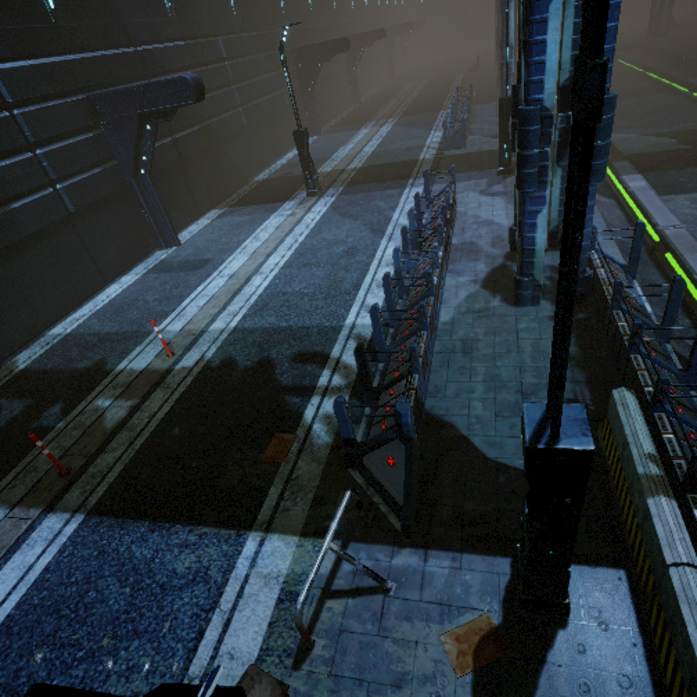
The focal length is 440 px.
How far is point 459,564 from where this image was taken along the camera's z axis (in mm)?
5034

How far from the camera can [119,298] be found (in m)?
13.7

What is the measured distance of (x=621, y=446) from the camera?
5.21 m

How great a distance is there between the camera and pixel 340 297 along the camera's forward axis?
11.0 metres

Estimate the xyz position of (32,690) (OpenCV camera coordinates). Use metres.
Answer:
(-2.26, 2.46, 3.25)

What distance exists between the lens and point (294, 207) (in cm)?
1805

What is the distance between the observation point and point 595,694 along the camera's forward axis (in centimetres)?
381

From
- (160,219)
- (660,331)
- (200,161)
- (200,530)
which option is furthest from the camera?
(200,161)

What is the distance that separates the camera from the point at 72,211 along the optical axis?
13.5m

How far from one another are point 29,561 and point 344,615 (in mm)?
4681

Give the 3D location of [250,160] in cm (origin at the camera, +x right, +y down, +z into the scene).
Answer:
(-496, -962, 2335)

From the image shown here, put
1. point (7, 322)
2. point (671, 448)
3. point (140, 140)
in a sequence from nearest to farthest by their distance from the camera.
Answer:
point (671, 448), point (7, 322), point (140, 140)

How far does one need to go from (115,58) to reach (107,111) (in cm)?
243

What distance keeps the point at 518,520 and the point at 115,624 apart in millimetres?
5025

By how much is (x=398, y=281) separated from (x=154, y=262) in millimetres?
9726

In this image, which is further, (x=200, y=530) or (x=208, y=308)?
(x=208, y=308)

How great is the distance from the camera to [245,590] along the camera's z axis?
5.35 m

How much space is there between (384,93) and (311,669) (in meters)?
47.1

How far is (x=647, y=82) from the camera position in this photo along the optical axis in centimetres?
3027

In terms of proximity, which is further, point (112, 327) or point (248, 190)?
point (248, 190)

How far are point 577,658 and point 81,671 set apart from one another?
5.29 m

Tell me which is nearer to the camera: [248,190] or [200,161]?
[200,161]

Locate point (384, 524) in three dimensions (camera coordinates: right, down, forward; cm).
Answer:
(48, 229, 567)
